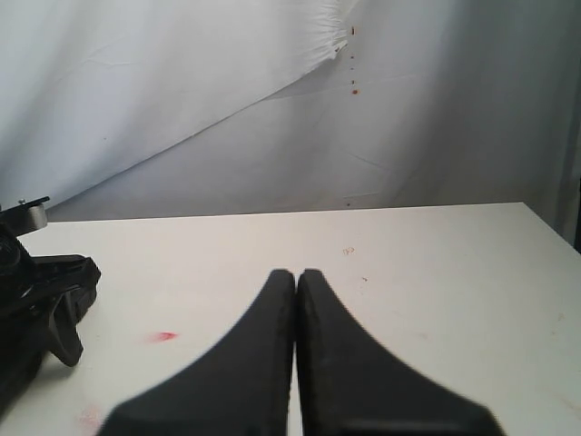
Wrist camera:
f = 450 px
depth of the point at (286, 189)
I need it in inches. That's 38.4 in.
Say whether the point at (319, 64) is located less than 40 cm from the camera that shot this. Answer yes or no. no
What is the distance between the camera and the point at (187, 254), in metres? 0.603 m, roughly.
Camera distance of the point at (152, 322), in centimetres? 47.8 cm from the camera.
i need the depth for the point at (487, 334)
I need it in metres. That's 0.441 m.
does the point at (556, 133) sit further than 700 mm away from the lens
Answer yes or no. yes
